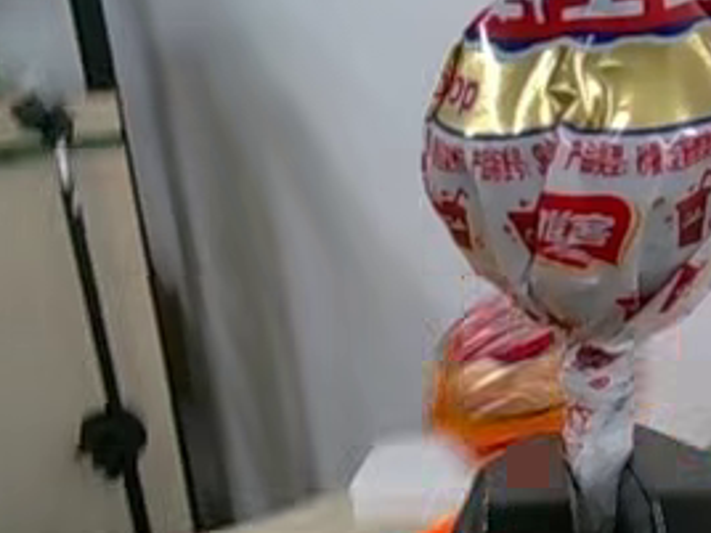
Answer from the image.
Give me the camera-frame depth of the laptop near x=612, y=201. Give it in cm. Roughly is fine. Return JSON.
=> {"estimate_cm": null}
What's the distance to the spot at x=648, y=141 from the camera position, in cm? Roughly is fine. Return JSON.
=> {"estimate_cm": 8}
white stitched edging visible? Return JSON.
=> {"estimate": false}
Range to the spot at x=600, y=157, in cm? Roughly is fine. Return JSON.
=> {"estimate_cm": 8}
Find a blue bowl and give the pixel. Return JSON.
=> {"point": null}
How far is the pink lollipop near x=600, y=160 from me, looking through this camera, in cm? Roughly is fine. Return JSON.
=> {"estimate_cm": 8}
